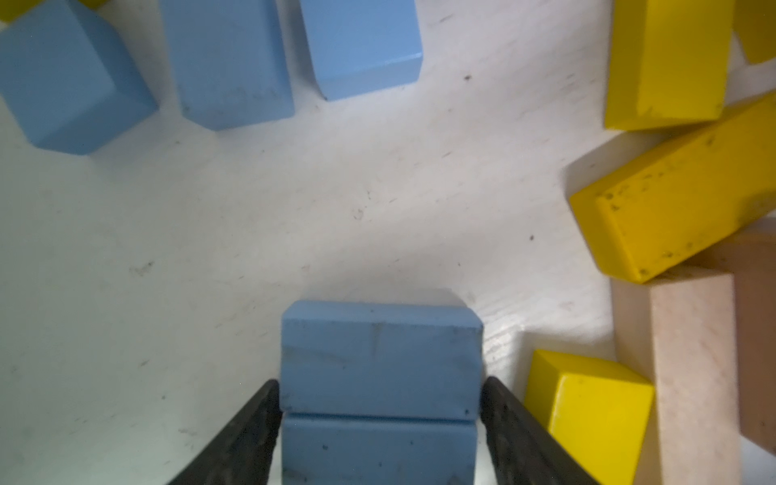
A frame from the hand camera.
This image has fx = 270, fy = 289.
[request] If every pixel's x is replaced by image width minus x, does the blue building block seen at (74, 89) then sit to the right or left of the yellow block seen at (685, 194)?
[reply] Right
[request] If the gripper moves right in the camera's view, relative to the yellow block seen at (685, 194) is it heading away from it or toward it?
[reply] Toward it
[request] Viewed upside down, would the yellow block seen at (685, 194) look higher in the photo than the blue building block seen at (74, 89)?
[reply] Yes
